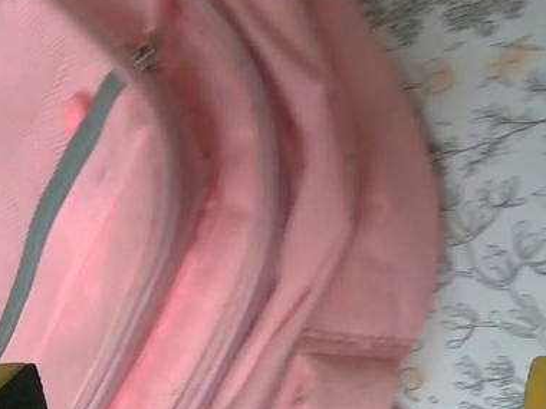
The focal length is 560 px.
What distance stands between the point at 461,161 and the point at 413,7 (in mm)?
71

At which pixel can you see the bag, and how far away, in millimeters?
(128,203), 189 millimeters

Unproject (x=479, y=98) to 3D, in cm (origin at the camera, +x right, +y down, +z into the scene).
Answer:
(8.3, -4.3, 22.3)

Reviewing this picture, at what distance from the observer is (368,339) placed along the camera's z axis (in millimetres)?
201

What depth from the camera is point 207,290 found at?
20.1 cm

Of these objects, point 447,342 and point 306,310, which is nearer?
point 306,310

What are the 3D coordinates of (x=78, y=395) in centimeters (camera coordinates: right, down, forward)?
(-7.2, 7.1, 21.2)

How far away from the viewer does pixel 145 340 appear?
0.210 meters

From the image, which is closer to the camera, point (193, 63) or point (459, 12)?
point (193, 63)

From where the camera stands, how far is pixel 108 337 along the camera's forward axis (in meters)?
0.200

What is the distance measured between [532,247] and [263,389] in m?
0.112

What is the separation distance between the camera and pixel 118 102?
0.190 m

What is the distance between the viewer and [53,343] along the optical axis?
0.216 m

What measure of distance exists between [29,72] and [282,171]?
0.108 meters

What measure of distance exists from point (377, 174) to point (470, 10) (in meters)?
0.083

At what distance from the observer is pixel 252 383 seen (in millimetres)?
191

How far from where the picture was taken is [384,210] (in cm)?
20.7
